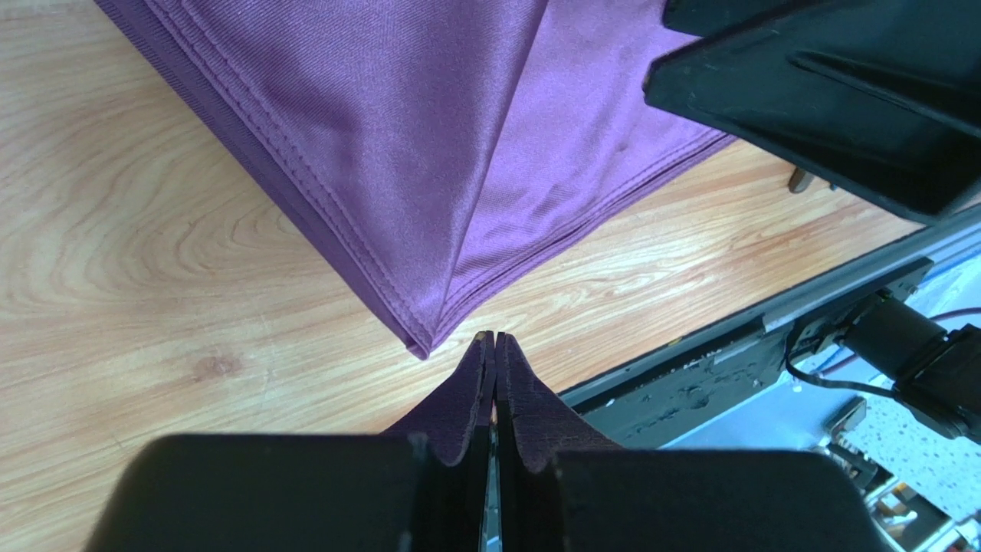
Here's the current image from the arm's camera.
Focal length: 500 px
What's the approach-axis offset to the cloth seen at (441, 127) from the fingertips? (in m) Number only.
0.052

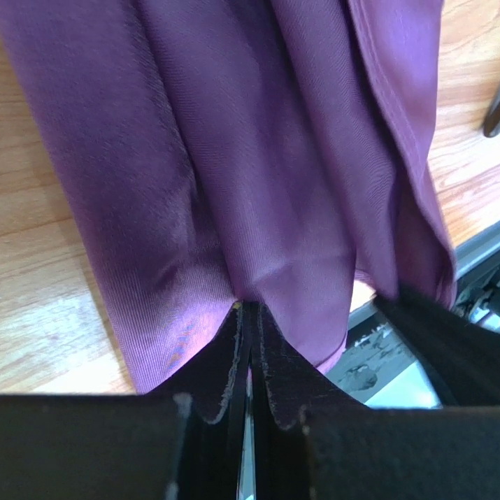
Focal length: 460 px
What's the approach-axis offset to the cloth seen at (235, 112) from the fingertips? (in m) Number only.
0.015

